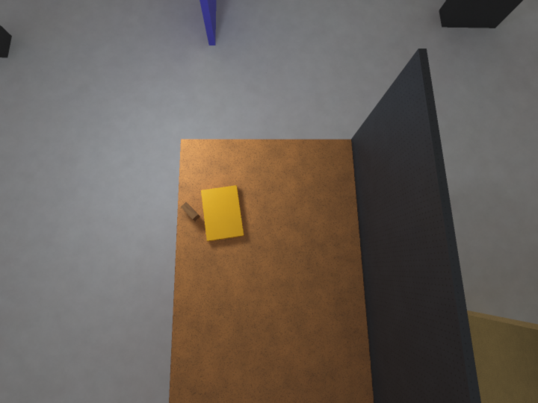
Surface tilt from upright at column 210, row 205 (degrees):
90
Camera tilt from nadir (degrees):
13
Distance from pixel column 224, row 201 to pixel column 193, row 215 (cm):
12
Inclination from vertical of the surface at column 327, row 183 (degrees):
90
